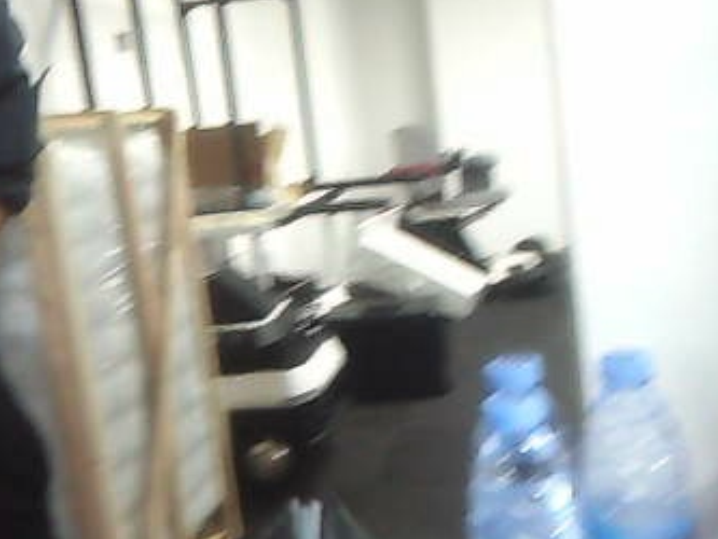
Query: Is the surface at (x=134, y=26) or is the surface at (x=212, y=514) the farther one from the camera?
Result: The farther one is the surface at (x=134, y=26).
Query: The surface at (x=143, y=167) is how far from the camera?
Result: Its depth is about 2.12 metres.
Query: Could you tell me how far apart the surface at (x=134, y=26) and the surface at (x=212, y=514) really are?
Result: Close to 1.92 metres.
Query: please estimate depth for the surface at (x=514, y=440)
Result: It's 0.58 metres away.
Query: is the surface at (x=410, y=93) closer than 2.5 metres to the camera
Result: no
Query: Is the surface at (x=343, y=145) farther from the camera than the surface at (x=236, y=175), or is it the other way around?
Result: The surface at (x=343, y=145), it's more distant.
